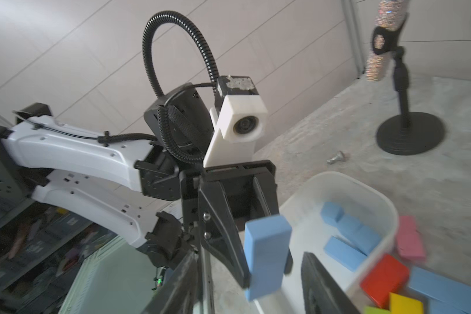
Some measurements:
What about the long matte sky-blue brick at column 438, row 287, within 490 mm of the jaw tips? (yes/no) Yes
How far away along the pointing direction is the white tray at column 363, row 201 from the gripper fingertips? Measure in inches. 8.5 in.
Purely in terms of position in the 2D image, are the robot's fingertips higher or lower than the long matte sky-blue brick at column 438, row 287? In the 2D image, the robot's fingertips appear higher than the long matte sky-blue brick at column 438, row 287.
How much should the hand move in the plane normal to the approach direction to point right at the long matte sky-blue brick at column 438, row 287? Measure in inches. The gripper should go 9.3 in right and 6.5 in down.
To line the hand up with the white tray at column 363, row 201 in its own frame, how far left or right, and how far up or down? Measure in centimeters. To line the gripper up with the white tray at column 363, row 201 in its own frame, it should move 20.3 cm right and 14.7 cm down.
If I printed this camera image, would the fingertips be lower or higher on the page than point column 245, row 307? The fingertips are higher in the camera image.
